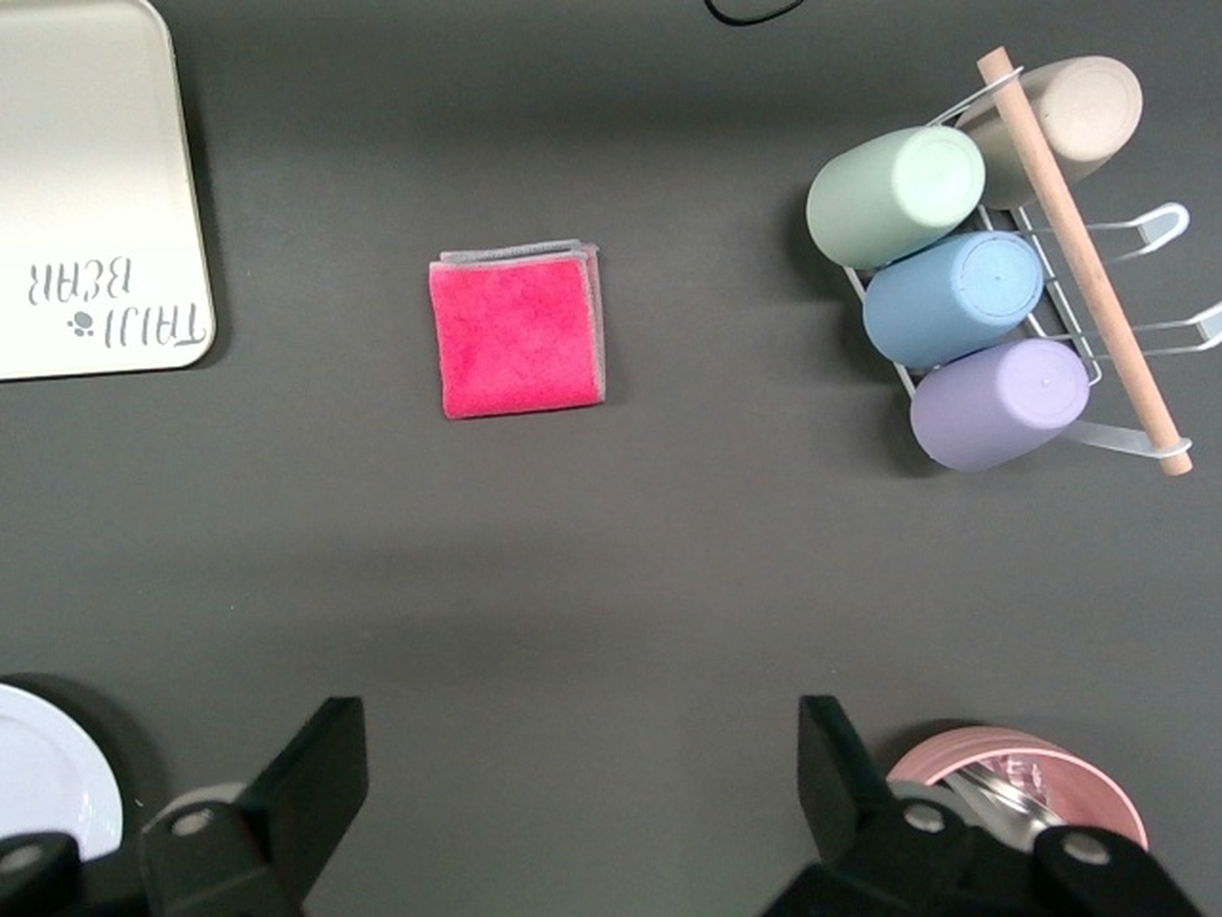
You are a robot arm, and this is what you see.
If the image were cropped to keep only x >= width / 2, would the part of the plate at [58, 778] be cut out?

yes

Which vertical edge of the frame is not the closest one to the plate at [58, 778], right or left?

right

